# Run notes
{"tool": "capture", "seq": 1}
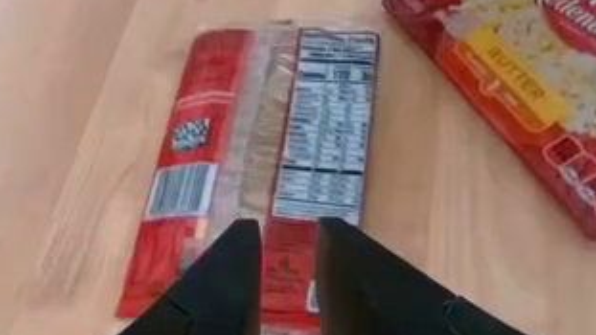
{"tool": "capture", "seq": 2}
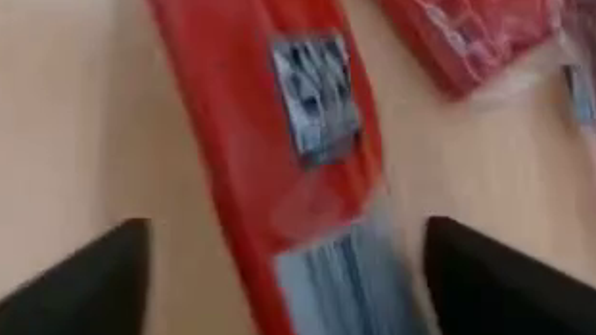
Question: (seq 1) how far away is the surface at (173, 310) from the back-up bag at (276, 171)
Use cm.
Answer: About 21.5 centimetres.

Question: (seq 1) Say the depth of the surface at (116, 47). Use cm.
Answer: It's roughly 37.3 centimetres from the lens.

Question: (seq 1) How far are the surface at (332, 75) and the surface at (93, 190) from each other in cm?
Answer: Best guess: 13.9 centimetres.

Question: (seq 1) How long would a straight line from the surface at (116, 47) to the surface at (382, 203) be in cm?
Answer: Straight line: 19.5 centimetres.

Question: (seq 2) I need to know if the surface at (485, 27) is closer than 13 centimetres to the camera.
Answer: no

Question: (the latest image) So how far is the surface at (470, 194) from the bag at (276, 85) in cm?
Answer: Straight line: 13.4 centimetres.

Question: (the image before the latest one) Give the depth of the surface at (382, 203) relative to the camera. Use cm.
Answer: 28.9 centimetres.

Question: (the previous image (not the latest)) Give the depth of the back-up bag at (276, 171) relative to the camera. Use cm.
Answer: It's about 28.6 centimetres away.

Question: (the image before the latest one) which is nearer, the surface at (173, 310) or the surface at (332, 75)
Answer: Closer: the surface at (173, 310)

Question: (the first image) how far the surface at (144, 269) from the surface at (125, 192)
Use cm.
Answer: Approximately 5.4 centimetres.

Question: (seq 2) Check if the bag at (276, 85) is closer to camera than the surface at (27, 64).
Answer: yes

